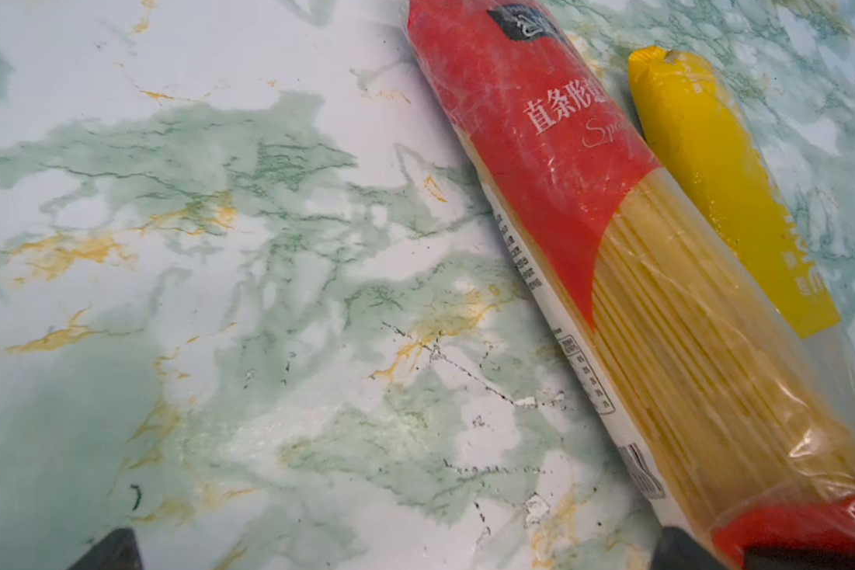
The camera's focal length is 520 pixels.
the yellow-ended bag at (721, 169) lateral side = right
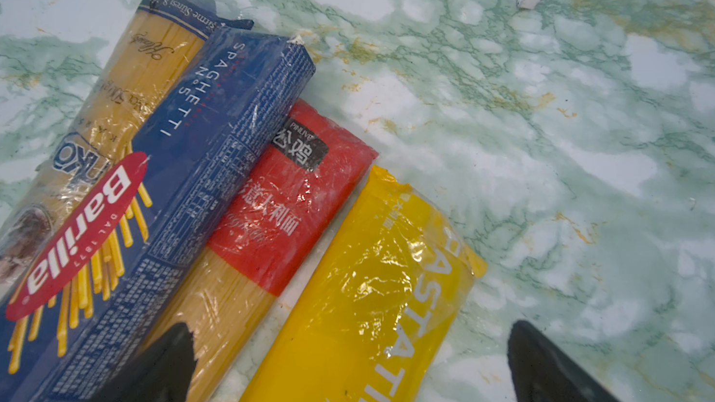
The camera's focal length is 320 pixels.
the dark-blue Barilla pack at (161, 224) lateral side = left
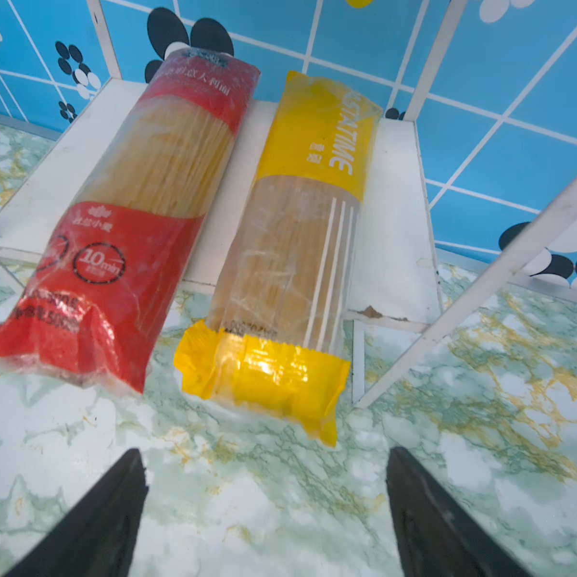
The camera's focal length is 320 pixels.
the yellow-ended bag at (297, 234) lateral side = right
